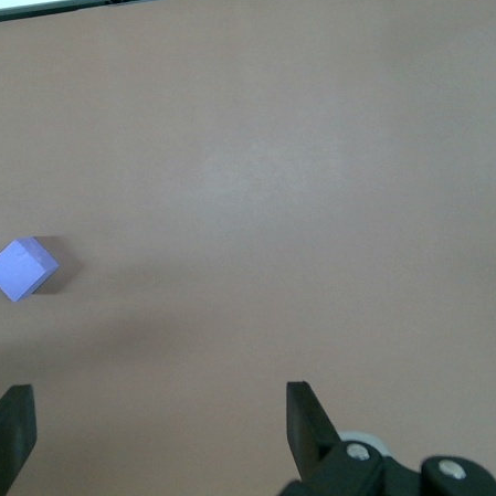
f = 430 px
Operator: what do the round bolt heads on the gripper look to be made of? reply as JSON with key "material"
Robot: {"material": "metal"}
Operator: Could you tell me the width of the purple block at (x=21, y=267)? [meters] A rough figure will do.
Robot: 0.08
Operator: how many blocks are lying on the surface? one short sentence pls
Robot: There is one block on the surface.
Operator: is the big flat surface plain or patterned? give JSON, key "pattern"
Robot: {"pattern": "plain"}
